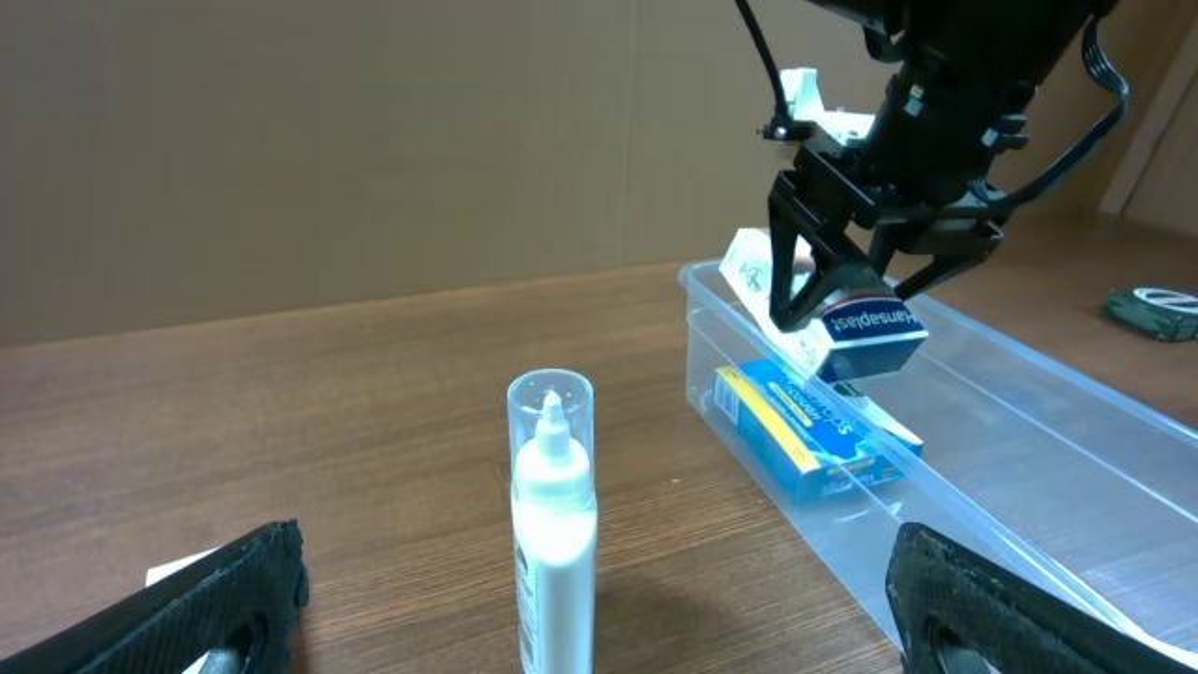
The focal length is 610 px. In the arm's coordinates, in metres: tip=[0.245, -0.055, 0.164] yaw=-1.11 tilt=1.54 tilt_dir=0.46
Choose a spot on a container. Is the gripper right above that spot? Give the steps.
Container: pixel (1054, 474)
Spot straight below the gripper: below the image
Offset right in the image ≈ 0.275 m
Offset up in the image ≈ 0.215 m
Image right, in the arm's axes = (cos(yaw), sin(yaw)) = (cos(-1.11), sin(-1.11)) = (0.445, -0.896)
Image up, in the arm's axes = (-sin(yaw), cos(yaw)) = (0.896, 0.445)
Move = offset right * image right + offset up * image up = 0.275 * (0.445, -0.896) + 0.215 * (0.896, 0.445) = (0.315, -0.151) m
New position = tip + move = (0.245, -0.055) + (0.315, -0.151) = (0.560, -0.206) m
Distance to move = sqrt(0.315^2 + (-0.151)^2) = 0.349 m
Lined up (within 0.02 m)? 0.349 >= 0.02, so no
